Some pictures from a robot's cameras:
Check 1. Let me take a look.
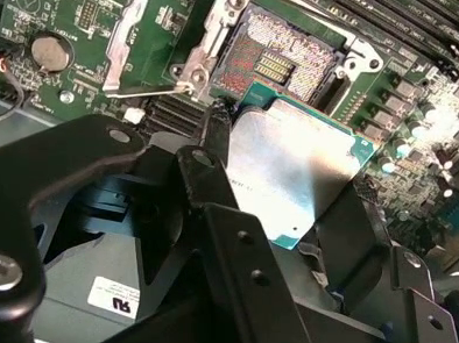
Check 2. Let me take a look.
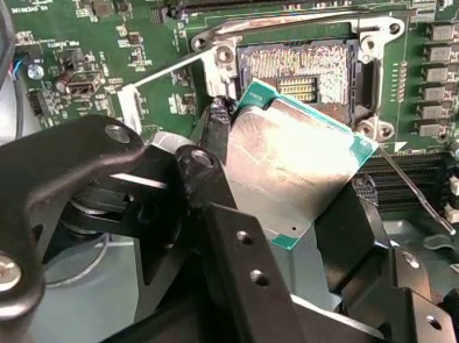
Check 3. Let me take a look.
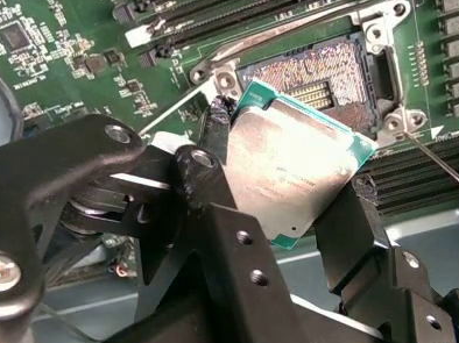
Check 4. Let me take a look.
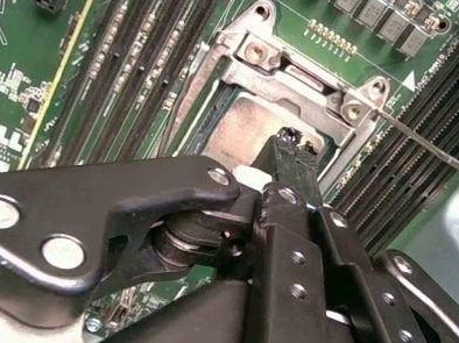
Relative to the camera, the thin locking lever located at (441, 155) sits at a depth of 198 mm.
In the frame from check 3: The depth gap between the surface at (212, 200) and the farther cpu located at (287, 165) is 42 mm.
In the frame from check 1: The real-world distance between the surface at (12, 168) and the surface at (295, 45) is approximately 195 mm.
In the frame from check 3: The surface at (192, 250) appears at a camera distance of 93 mm.
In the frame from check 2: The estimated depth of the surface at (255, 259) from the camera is 84 mm.
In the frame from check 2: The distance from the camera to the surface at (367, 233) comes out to 127 mm.
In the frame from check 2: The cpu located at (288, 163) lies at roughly 143 mm from the camera.
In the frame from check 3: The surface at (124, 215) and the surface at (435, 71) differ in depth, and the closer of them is the surface at (124, 215).
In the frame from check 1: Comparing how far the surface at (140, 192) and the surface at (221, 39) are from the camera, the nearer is the surface at (140, 192).
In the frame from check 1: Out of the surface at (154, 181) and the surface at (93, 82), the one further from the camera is the surface at (93, 82).
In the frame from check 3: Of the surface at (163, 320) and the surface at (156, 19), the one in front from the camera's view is the surface at (163, 320).
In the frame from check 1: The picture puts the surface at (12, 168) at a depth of 83 mm.
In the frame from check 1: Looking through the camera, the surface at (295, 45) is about 250 mm away.
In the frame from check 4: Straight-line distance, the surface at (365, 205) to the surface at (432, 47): 74 mm.
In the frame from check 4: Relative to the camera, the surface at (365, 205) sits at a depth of 210 mm.
